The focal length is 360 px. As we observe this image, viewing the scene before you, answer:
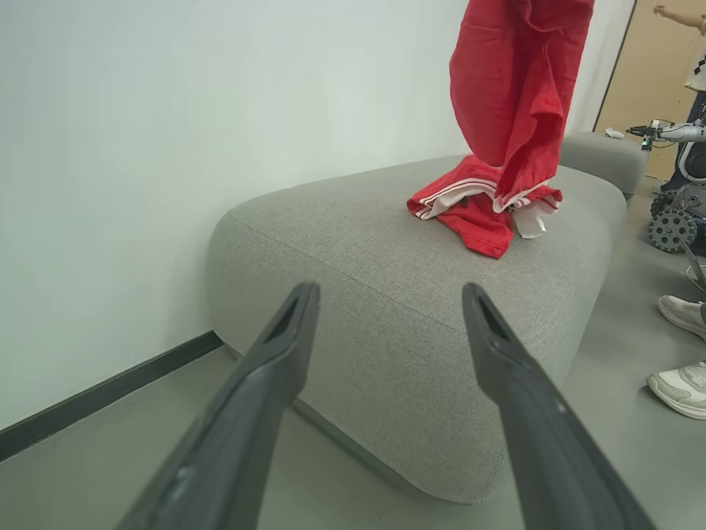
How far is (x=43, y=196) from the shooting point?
0.470 metres

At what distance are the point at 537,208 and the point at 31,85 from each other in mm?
638

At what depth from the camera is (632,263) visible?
131.7 cm

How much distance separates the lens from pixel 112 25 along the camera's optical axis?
1.488 feet

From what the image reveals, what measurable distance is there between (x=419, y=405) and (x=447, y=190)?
0.289 m

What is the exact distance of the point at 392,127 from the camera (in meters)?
0.942

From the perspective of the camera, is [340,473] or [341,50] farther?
[341,50]

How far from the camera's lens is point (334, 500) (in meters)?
0.514

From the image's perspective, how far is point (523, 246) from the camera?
19.52 inches

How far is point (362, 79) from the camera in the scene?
0.792m

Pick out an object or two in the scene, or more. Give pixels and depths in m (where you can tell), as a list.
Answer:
- seat (371, 251): 0.466 m
- clothing (512, 96)

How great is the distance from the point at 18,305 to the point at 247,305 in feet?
0.953

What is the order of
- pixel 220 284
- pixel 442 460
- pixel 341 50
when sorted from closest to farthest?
pixel 442 460 < pixel 220 284 < pixel 341 50

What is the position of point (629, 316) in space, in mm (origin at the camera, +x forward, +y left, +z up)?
(989, -836, -153)

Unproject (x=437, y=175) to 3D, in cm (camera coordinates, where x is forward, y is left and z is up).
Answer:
(79.2, -19.0, 19.9)

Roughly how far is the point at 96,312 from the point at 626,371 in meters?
1.082

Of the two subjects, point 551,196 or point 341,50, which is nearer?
point 551,196

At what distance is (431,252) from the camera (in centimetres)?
46.2
